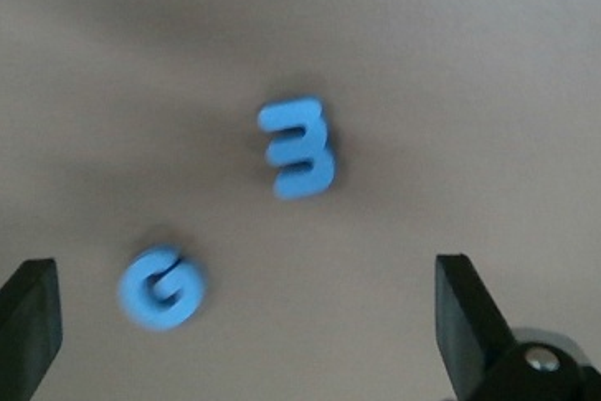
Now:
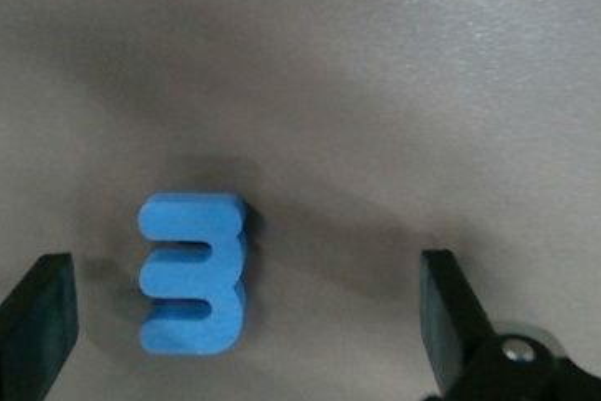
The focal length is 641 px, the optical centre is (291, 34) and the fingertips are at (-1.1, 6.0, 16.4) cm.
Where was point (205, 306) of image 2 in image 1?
[308, 164]
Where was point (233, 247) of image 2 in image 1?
[321, 124]
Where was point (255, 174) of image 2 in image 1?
[324, 84]
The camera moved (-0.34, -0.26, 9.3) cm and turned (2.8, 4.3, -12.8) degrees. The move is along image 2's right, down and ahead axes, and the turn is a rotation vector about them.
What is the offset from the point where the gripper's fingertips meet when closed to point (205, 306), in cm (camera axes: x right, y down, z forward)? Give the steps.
Match in image 1: (308, 164)
Lens distortion: small
With the camera's turn undone = (308, 164) rotated by (-2.8, -4.3, 12.8) degrees = (227, 192)
Shift in y = 192 - 306 = -114 px
Pixels from centre = 192 - 34 = 158 px
Depth = (focal length * move down - pixels from centre * move ahead) / shift = (641 * (-0.26) - 158 * 9.3) / (-114) = (-166.66 - 1469.4) / (-114) = -1636.06 / (-114) = 14.4 cm
Right of the camera = (x - centre x) * depth / focal length = (205 - 291) * 14.4 / 641 = -1.9 cm
Down from the camera = (y - centre y) * depth / focal length = (306 - 34) * 14.4 / 641 = 6.1 cm
Offset = (right, down, depth) - fingertips = (-1.9, 6.1, 14.4) - (-1.1, 6.0, 16.4) = (-0.8, 0.1, -2.0) cm
Would the fingertips close on that exact spot? yes
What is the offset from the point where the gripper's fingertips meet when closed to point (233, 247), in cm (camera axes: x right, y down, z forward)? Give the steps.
Match in image 1: (321, 124)
Lens distortion: small
With the camera's turn undone = (321, 124) rotated by (-2.8, -4.3, 12.8) degrees = (249, 155)
Shift in y = 155 - 247 = -92 px
Pixels from centre = 155 - 34 = 121 px
Depth = (focal length * move down - pixels from centre * move ahead) / shift = (641 * (-0.26) - 121 * 9.3) / (-92) = (-166.66 - 1125.3) / (-92) = -1291.96 / (-92) = 14.0 cm
Right of the camera = (x - centre x) * depth / focal length = (233 - 291) * 14.0 / 641 = -1.3 cm
Down from the camera = (y - centre y) * depth / focal length = (247 - 34) * 14.0 / 641 = 4.7 cm
Offset = (right, down, depth) - fingertips = (-1.3, 4.7, 14.0) - (-1.1, 6.0, 16.4) = (-0.2, -1.3, -2.4) cm
Would the fingertips close on that exact spot? maybe
